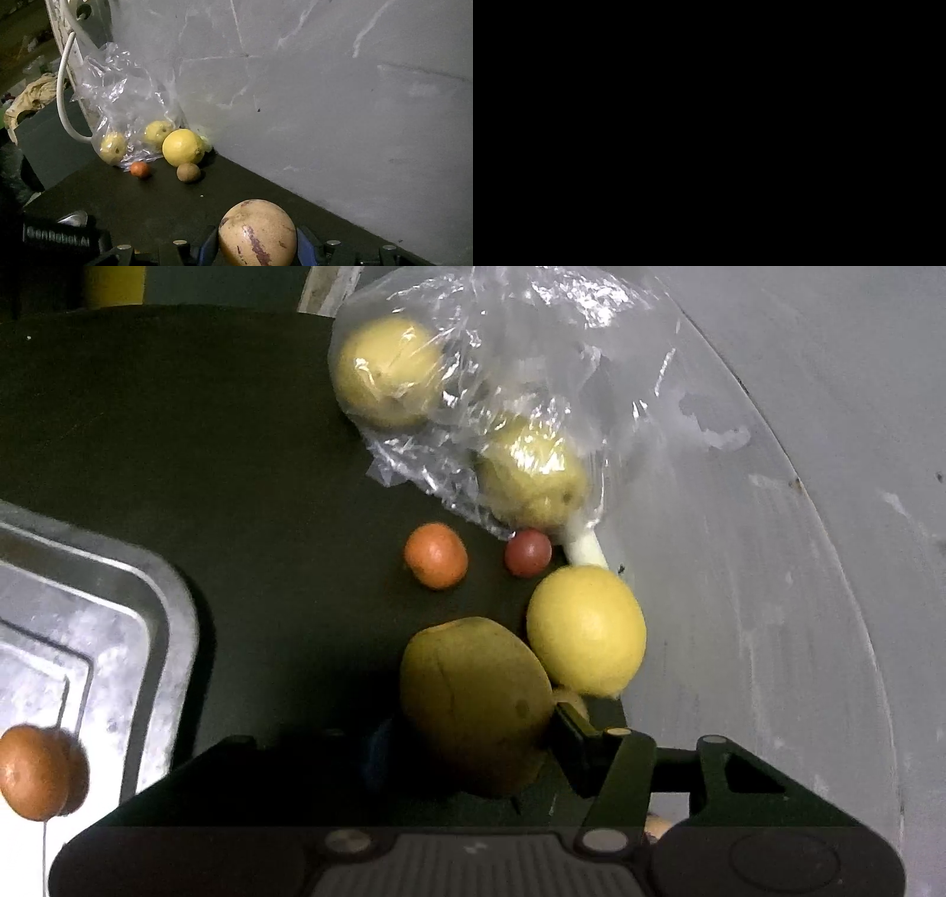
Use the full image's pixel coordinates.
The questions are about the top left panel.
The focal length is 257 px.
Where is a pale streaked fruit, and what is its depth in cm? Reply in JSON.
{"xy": [257, 237], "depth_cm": 12.6}
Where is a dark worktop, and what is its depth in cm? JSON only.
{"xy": [151, 205], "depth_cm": 29.9}
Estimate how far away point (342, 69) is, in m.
0.153
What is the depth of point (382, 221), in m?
0.193
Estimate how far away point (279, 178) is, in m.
0.281
